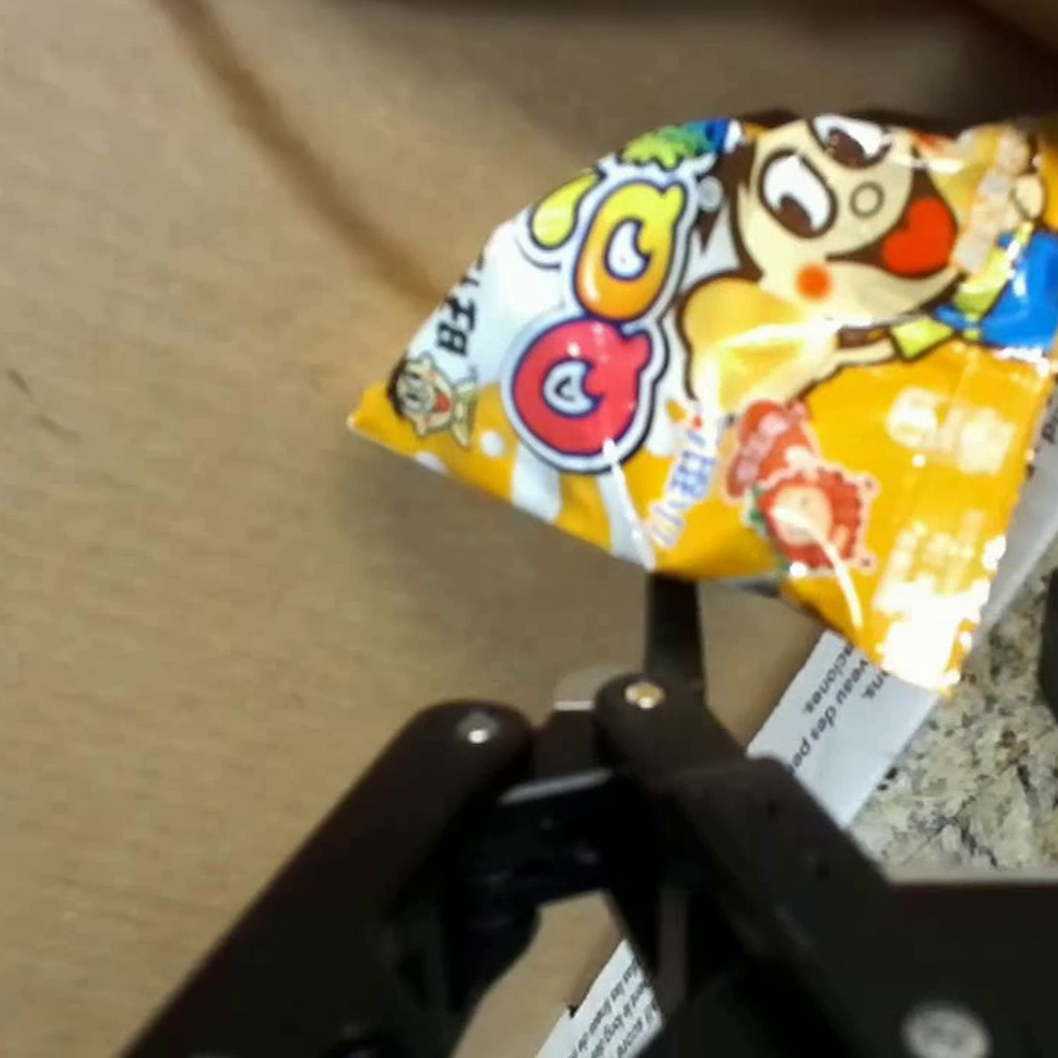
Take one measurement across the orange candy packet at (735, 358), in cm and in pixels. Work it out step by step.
Real size ≈ 6.5 cm
Endpoints: (645, 568), (839, 117)
Size in pixels = sqrt((839 - 645)^2 + (568 - 117)^2) = 491 px
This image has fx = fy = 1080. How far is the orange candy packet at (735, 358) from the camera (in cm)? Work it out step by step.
Distance from the camera = focal length * real size / size in pixels = 1080 * 6.5 / 491 = 14.3 cm
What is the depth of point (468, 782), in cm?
10.6
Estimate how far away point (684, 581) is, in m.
0.15
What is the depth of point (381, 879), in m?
0.09
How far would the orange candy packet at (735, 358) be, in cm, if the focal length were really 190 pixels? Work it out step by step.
Distance from the camera = focal length * real size / size in pixels = 190 * 6.5 / 491 = 2.5 cm
